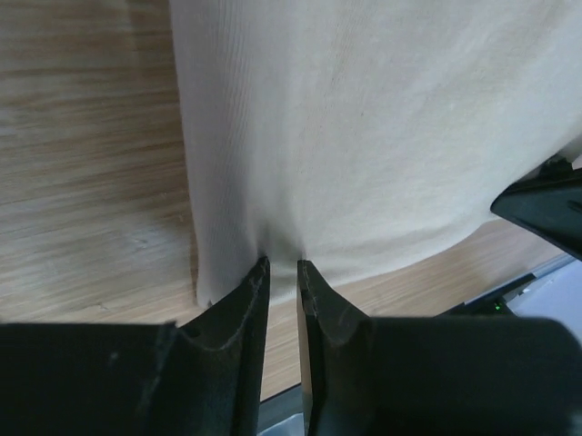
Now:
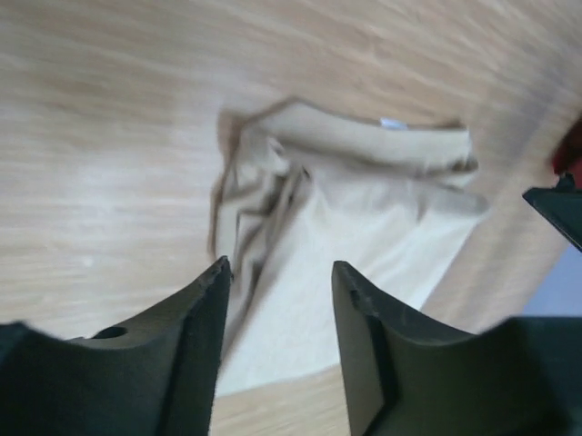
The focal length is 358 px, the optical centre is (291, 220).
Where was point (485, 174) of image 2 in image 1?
out of view
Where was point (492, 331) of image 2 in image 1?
on the gripper
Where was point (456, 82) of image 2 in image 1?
out of view
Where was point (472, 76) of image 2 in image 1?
out of view
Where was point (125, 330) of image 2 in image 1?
on the gripper
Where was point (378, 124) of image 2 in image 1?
out of view
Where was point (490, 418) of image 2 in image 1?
on the gripper
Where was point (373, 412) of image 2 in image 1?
on the gripper
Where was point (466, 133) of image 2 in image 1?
out of view
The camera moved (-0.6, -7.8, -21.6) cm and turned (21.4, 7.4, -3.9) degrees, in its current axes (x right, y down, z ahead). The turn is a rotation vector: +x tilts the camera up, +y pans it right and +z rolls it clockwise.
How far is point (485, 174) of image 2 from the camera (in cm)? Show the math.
Same point in image 1: out of view, so can't triangulate
Depth ≈ 37.4 cm
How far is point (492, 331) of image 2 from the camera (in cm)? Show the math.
Same point in image 1: it moves with the camera, so can't triangulate
Depth ≈ 3.9 cm
